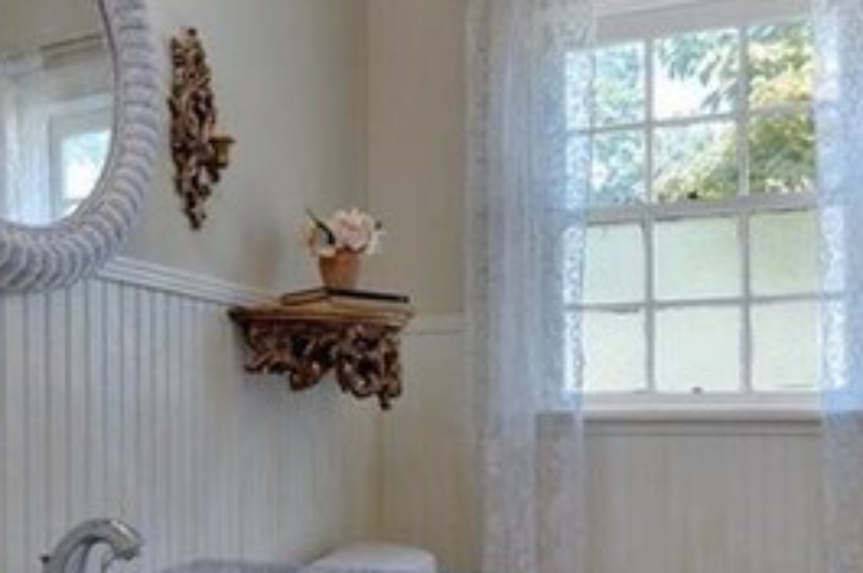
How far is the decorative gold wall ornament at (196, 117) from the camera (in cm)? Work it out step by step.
Endpoints: (192, 27), (199, 231)
Actual span ≈ 33.2 cm
Span in the image = sqrt((199 - 192)^2 + (231 - 27)^2) = 204 px
Focal length ≈ 950 px
Depth = focal length * actual span / span in the image = 950 * 33.2 / 204 = 154.6 cm
